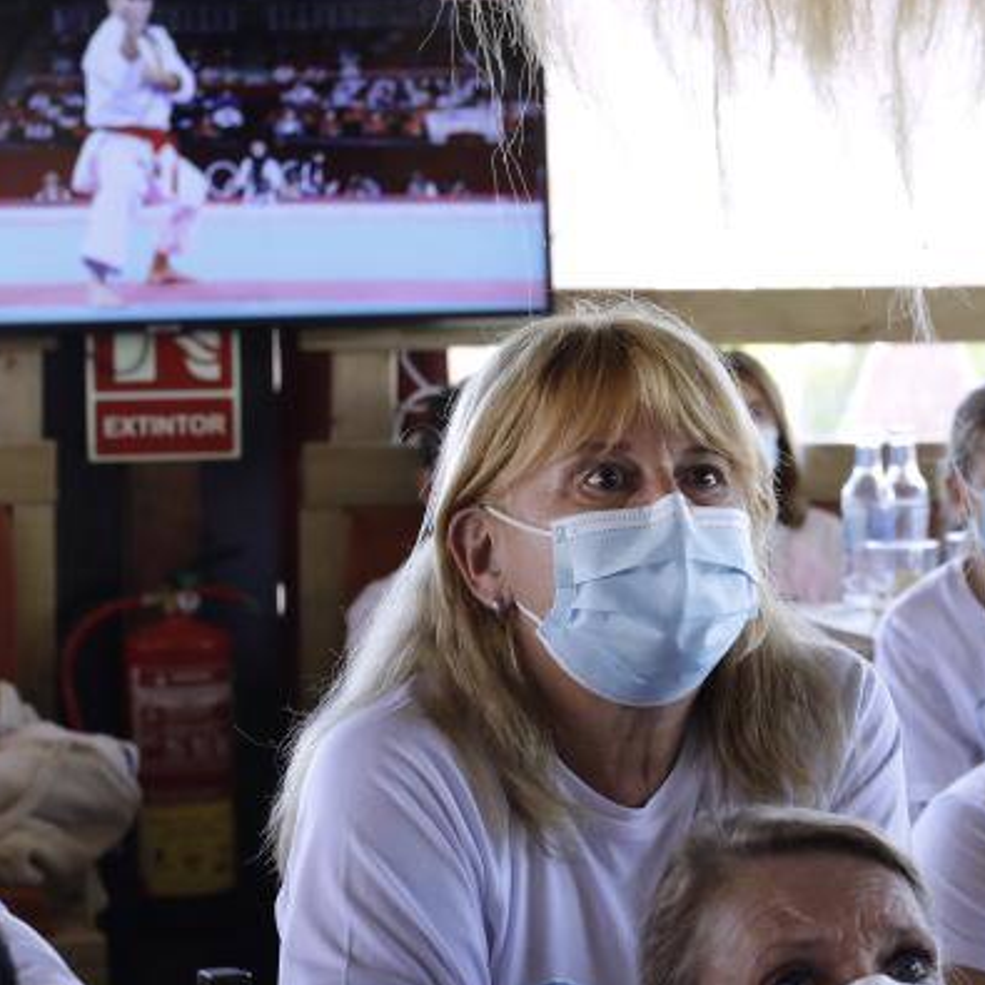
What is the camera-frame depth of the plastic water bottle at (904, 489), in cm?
507.8
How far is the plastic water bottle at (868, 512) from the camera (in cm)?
500.0
